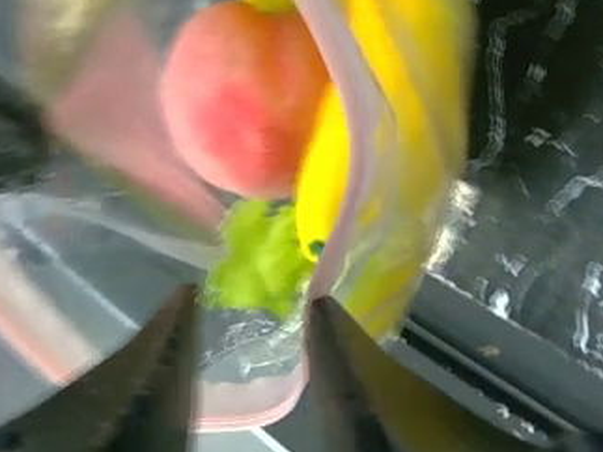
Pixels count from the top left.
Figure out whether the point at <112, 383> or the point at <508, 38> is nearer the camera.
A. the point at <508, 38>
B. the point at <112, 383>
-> B
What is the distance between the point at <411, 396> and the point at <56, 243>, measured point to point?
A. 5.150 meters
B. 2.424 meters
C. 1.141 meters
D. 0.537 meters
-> D
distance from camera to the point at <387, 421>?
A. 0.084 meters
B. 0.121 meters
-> A
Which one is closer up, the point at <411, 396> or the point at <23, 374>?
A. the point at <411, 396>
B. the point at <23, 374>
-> A
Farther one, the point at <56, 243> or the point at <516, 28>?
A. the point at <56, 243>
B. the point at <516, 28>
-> A
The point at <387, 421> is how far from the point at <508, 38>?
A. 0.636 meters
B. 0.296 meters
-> B
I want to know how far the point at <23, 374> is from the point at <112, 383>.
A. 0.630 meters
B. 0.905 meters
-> A
